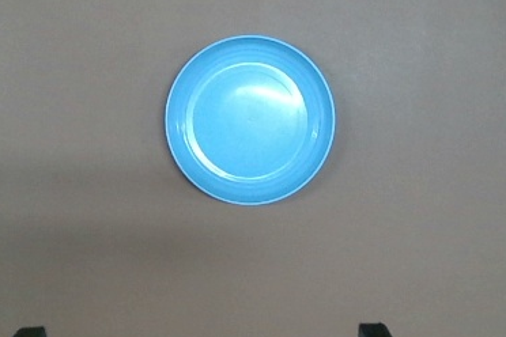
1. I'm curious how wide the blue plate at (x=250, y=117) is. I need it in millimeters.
~196 millimeters
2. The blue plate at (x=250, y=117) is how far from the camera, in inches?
~24.8 inches
